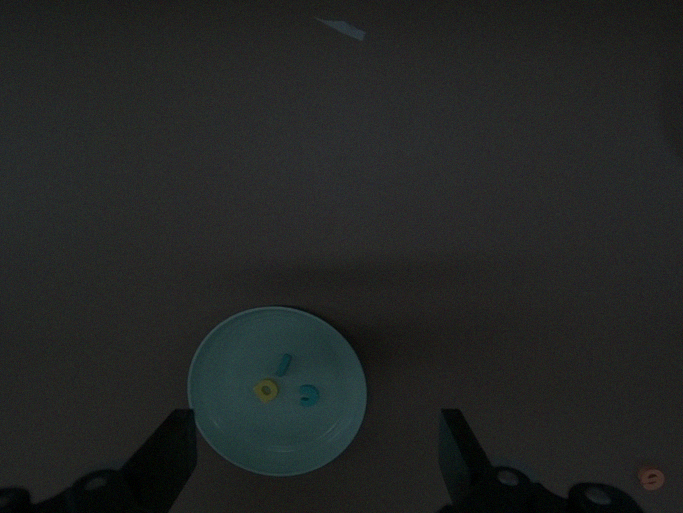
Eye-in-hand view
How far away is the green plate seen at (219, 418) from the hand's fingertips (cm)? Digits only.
35.9
